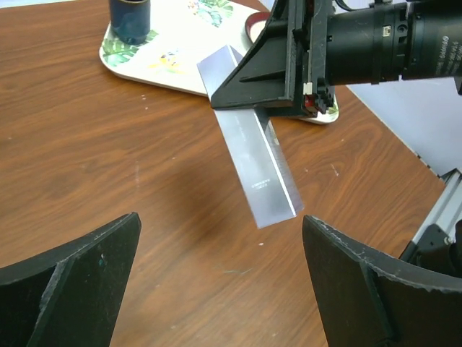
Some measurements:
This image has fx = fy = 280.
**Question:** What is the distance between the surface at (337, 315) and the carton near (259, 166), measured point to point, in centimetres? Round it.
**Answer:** My estimate is 16 centimetres.

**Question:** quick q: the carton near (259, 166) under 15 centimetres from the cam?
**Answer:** Nope.

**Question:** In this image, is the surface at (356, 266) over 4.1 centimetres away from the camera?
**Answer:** Yep.

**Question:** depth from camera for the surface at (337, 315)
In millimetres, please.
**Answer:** I'd say 100 millimetres.

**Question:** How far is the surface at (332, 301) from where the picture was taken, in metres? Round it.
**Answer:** Close to 0.11 metres.

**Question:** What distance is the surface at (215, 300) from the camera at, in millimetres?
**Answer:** I'd say 336 millimetres.

